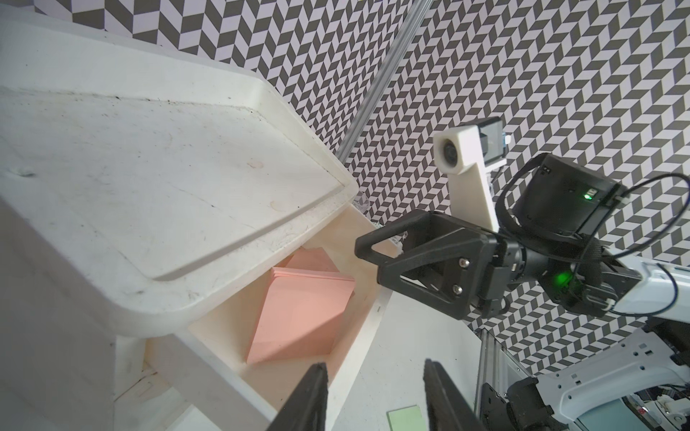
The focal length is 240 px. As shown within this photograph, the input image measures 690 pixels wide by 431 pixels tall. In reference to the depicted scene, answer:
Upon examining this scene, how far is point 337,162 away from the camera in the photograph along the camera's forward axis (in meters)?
0.34

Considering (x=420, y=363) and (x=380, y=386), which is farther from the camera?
(x=420, y=363)

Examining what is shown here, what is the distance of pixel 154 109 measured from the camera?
0.21 meters

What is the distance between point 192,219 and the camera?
0.535ft

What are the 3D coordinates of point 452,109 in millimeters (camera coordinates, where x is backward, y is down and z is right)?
(-677, -323, 242)

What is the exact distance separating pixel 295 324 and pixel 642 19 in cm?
82.6

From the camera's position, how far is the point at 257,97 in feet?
1.06

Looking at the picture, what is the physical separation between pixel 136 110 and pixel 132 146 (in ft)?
0.16

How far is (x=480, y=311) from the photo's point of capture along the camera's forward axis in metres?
0.21

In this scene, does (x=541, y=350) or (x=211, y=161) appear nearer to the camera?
(x=211, y=161)

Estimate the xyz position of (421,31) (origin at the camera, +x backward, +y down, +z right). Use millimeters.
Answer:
(-673, -525, 152)

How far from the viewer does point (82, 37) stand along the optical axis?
163 mm

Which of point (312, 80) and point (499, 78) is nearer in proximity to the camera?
point (312, 80)

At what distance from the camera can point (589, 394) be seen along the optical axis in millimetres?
383

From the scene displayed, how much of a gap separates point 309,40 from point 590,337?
98.3 cm

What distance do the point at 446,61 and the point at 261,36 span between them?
0.48 meters

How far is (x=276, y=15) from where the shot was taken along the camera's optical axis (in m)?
0.42

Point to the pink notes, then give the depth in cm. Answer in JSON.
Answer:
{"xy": [303, 309], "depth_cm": 23.9}
